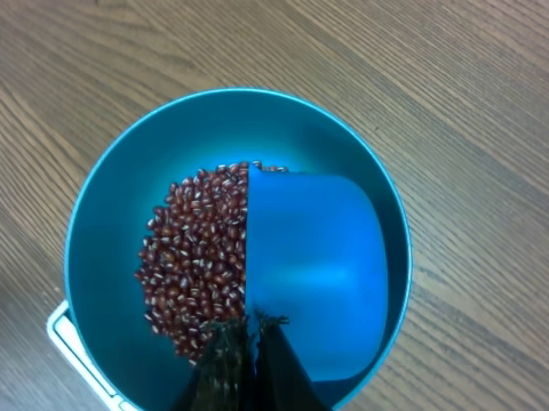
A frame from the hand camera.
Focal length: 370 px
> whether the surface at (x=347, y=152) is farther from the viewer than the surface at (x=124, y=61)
no
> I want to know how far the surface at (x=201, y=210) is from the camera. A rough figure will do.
Roughly 23 centimetres from the viewpoint.
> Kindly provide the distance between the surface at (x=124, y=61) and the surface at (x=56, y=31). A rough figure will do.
7 centimetres or so.
